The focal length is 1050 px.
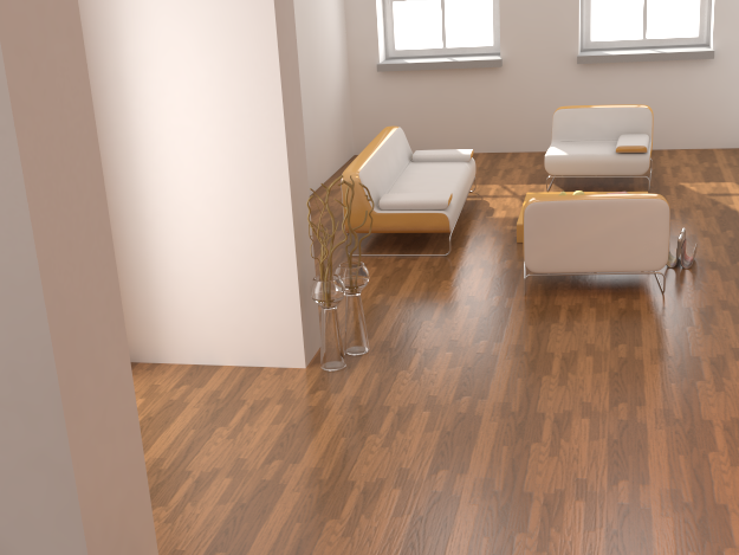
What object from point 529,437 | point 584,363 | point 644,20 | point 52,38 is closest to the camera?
point 52,38

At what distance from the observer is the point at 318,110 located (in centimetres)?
1036

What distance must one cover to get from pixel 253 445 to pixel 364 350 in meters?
1.24

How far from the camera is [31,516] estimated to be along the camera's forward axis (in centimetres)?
353

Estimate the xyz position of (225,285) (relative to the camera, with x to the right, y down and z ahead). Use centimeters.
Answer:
(-83, 5, 601)

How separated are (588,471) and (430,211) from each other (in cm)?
348

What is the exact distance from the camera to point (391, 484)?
4.73 m

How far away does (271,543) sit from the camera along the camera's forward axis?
4.32 meters

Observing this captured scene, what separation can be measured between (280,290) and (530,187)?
449 centimetres

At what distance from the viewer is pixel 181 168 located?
584 centimetres

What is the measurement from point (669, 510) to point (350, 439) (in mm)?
1565

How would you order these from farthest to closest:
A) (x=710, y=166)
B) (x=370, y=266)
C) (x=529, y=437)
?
(x=710, y=166)
(x=370, y=266)
(x=529, y=437)

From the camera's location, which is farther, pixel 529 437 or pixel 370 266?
pixel 370 266

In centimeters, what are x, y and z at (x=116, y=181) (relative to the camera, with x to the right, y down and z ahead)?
(-144, -55, 595)

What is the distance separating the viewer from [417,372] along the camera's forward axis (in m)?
5.92

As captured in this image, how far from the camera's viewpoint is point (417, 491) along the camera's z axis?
15.3 ft

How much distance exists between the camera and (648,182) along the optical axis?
30.6 feet

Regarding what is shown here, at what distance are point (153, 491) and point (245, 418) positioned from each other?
0.81 m

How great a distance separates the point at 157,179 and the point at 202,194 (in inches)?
10.8

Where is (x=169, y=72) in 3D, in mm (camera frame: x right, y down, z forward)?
(-1083, -1108, 5671)

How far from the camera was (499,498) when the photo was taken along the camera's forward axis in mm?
4561

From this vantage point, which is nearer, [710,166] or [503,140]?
[710,166]

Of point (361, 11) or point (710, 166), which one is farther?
point (361, 11)
